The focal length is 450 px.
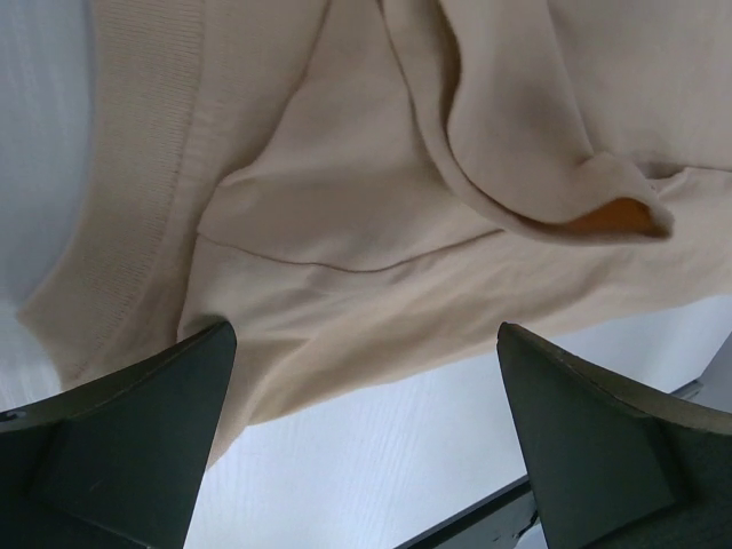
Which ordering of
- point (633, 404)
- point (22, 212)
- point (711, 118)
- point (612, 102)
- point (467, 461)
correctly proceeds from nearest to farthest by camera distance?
point (633, 404) → point (22, 212) → point (612, 102) → point (711, 118) → point (467, 461)

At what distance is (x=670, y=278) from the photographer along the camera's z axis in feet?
1.087

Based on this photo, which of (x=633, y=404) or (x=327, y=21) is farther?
(x=327, y=21)

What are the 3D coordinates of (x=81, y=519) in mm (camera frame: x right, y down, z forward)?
(-46, 38, 73)

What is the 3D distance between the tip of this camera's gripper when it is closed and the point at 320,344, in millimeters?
35

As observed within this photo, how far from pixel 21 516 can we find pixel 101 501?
0.016 metres

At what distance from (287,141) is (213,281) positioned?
1.90 inches

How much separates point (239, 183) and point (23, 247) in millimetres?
58

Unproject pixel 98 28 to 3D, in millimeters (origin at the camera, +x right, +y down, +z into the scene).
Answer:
(-59, -59, 99)

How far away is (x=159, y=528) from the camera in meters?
0.099

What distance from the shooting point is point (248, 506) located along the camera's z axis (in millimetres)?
226

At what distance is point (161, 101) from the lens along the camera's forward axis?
11.3 centimetres

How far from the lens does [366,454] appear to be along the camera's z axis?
0.856 feet

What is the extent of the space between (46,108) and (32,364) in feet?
0.246

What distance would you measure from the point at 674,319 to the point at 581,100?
0.361m

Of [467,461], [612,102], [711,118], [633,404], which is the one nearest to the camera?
[633,404]

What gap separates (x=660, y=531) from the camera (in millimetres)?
68

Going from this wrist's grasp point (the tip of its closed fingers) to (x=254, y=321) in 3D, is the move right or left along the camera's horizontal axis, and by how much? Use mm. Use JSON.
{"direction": "left", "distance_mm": 34}

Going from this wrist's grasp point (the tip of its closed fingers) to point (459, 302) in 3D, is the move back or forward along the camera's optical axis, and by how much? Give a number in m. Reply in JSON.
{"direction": "forward", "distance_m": 0.061}

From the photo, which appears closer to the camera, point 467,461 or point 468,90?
point 468,90

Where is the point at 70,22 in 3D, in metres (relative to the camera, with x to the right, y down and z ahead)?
(-0.064, -0.059, 0.098)

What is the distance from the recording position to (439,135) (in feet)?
0.490

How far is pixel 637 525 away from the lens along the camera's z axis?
0.236 ft

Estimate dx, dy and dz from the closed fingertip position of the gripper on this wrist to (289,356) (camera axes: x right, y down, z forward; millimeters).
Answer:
(-25, 9, 20)

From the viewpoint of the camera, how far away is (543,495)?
0.110 meters

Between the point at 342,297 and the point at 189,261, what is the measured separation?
0.054 meters
